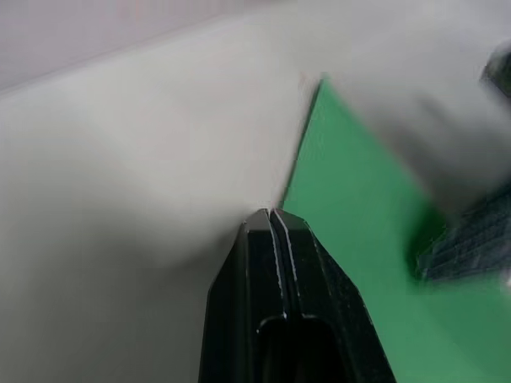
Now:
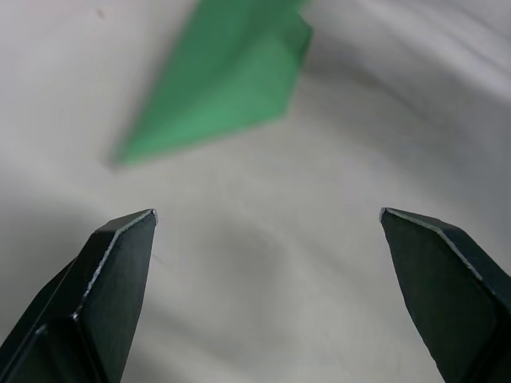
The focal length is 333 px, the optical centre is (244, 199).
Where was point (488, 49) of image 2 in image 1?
out of view
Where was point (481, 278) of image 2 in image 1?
on the gripper
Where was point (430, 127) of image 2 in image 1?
out of view
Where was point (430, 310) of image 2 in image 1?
on the gripper
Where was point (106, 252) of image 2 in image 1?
on the gripper
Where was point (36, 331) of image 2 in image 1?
on the gripper
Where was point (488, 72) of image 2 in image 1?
out of view
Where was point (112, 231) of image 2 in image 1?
on the gripper
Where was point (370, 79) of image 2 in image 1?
out of view
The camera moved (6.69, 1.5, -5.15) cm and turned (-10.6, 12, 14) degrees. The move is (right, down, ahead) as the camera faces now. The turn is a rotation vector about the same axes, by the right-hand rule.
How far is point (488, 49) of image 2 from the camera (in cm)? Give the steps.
Same point in image 1: out of view, so can't triangulate
Depth by eye ≈ 28.9 cm
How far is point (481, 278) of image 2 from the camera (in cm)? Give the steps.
Same point in image 1: it moves with the camera, so can't triangulate
Depth by eye ≈ 6.1 cm
